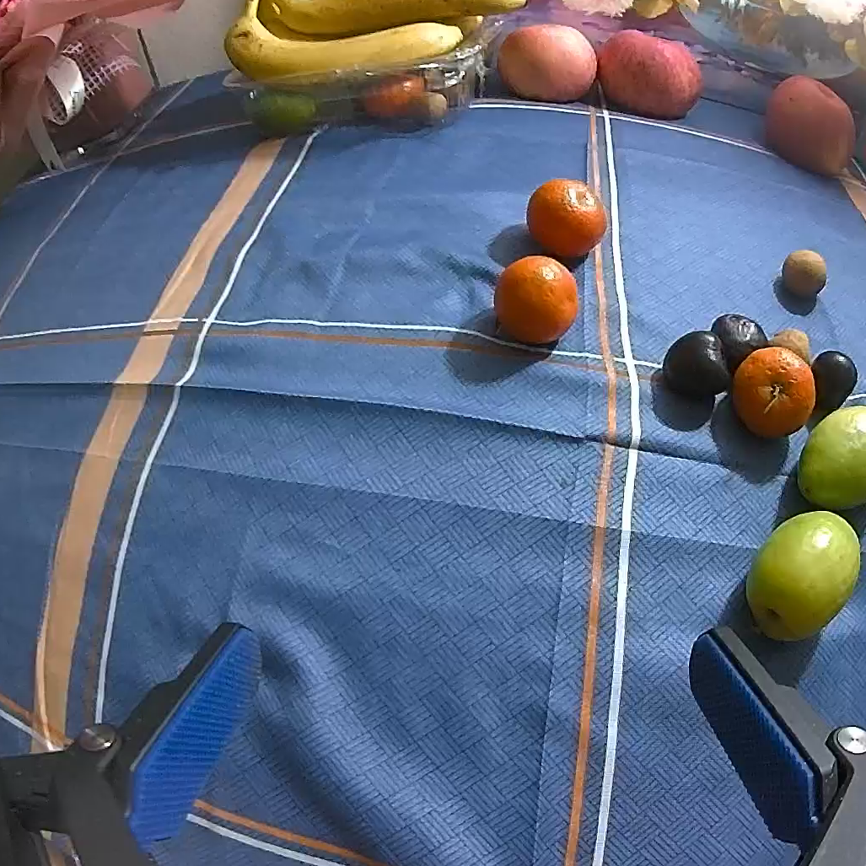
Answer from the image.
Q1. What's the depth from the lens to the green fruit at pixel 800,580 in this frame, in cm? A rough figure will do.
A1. 14 cm.

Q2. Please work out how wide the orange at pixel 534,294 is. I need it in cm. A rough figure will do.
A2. 3 cm.

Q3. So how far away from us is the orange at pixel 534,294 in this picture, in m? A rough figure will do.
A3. 0.19 m.

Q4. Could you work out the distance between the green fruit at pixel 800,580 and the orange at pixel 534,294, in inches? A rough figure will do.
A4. 6 in.

